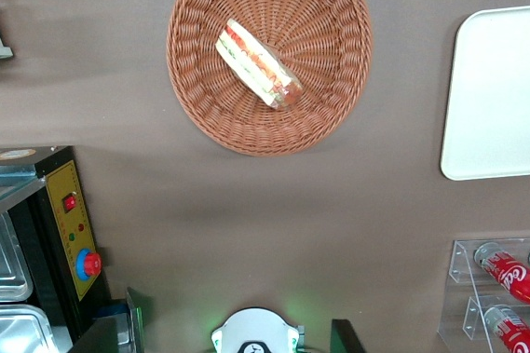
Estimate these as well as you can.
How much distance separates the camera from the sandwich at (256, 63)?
Roughly 47.8 cm.

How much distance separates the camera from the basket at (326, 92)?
Roughly 56.8 cm.

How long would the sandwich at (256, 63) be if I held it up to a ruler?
I'd put the sandwich at (256, 63) at 14.8 cm.

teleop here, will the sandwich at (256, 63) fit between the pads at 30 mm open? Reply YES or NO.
NO

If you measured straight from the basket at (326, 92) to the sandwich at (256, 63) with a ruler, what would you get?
My estimate is 14.3 cm.

